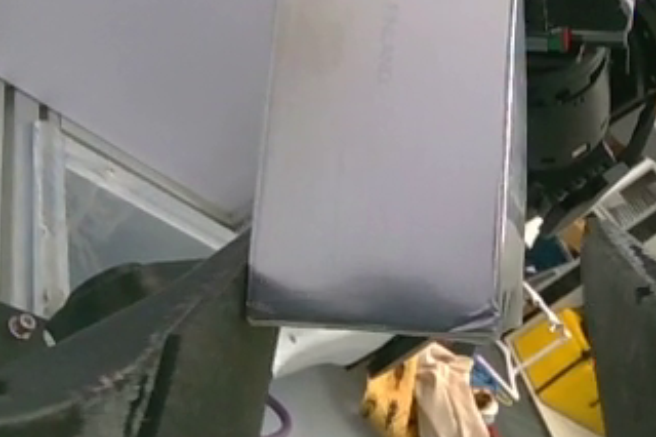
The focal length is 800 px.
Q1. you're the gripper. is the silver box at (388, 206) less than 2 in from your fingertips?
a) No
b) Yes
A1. b

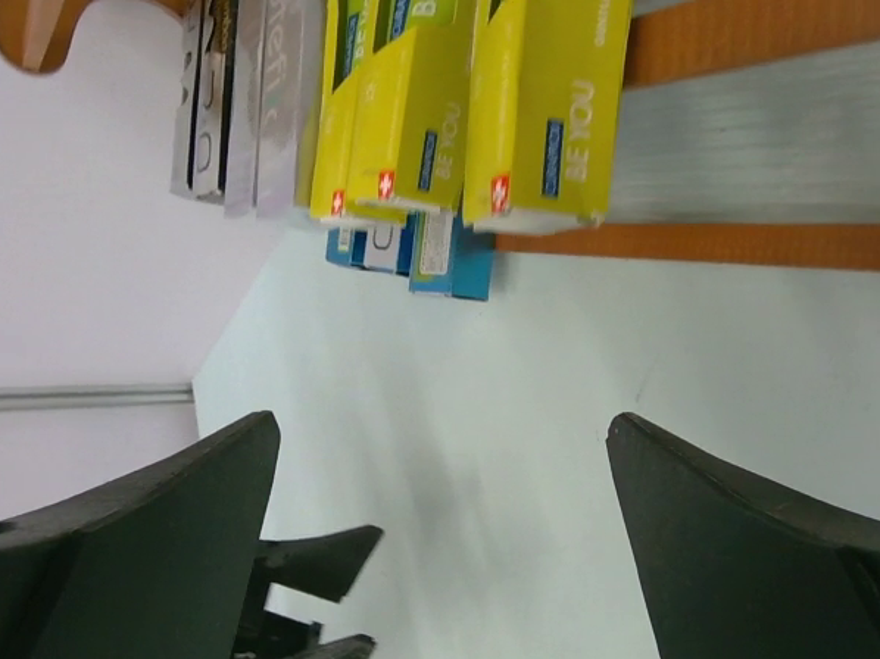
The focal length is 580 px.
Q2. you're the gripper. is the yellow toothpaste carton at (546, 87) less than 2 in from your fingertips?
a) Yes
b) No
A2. b

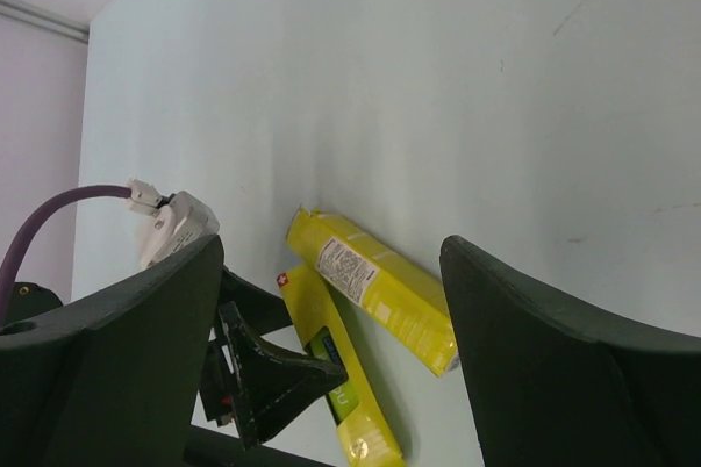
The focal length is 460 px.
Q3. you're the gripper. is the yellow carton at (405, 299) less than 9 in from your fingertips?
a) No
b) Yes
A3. b

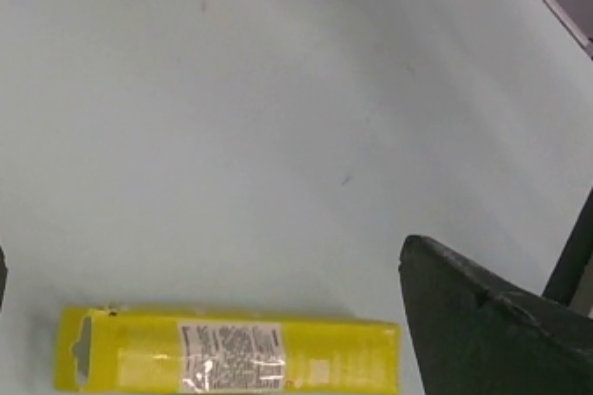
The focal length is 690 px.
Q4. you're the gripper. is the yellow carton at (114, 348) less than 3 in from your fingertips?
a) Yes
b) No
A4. b

